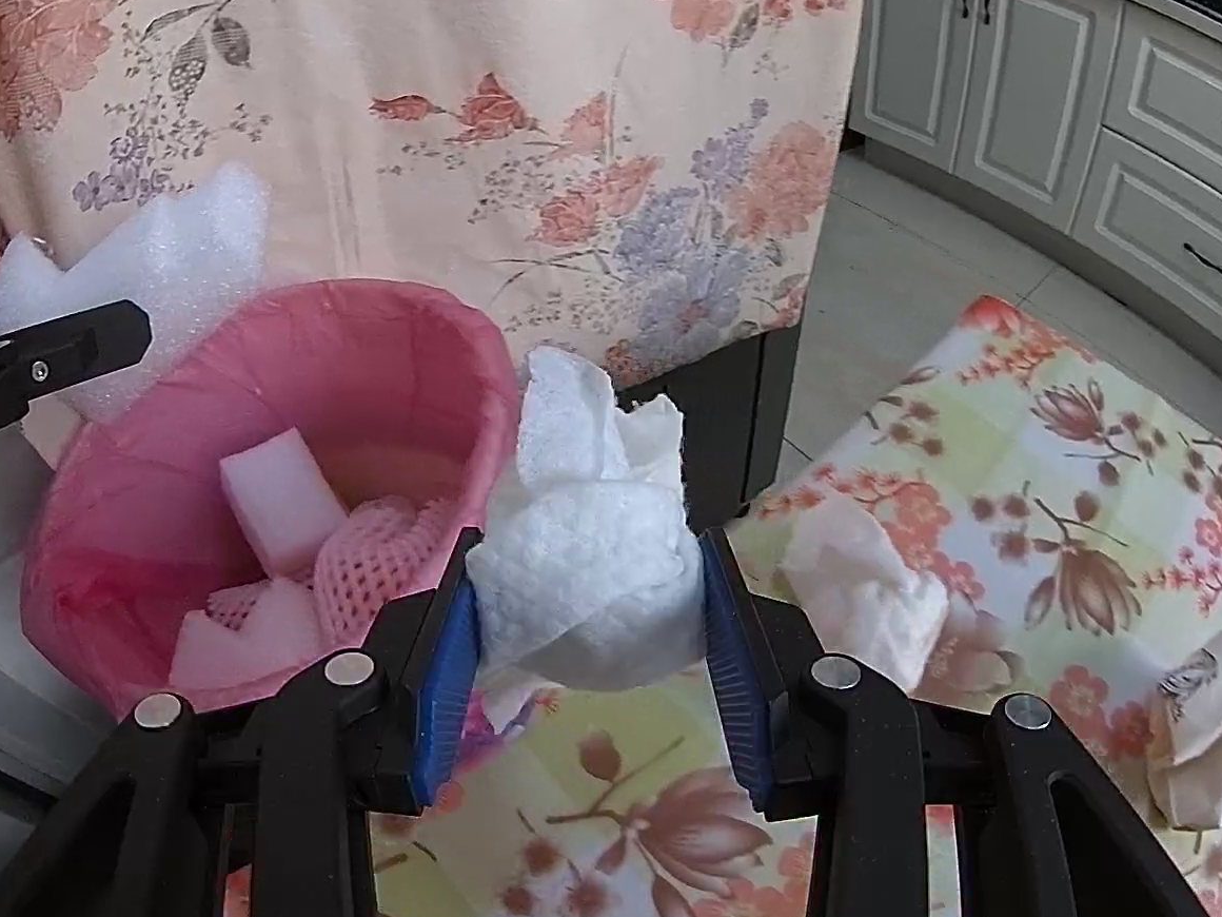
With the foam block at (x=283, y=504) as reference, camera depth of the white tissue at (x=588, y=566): closer.
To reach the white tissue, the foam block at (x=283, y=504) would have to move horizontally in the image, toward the right.
